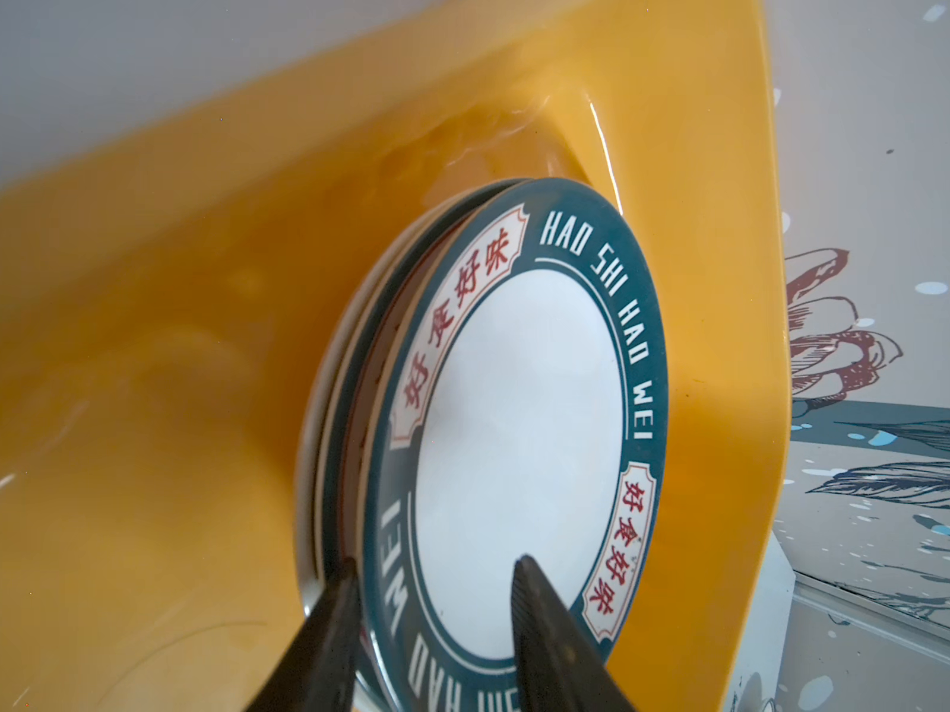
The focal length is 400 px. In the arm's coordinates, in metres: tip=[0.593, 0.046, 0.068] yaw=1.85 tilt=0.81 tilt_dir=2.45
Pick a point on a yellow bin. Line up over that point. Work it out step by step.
Yellow bin: at (21, 520)
Where the gripper would land: (413, 563)
Gap right in the picture ≈ -0.070 m
Gap up in the picture ≈ 0.019 m
Picture right, in the arm's axes = (cos(yaw), sin(yaw)) = (cos(1.85), sin(1.85)) = (-0.276, 0.961)
Picture up, in the arm's axes = (-sin(yaw), cos(yaw)) = (-0.961, -0.276)
Move = gap right × picture right + gap up × picture up = -0.070 × (-0.276, 0.961) + 0.019 × (-0.961, -0.276) = (0.001, -0.073) m
Goal = tip + move = (0.593, 0.046) + (0.001, -0.073) = (0.594, -0.027) m
Length of the move = √(0.001² + (-0.073)²) = 0.073 m
Lined up before moving (within 0.02 m)? 0.073 ≥ 0.02, so no
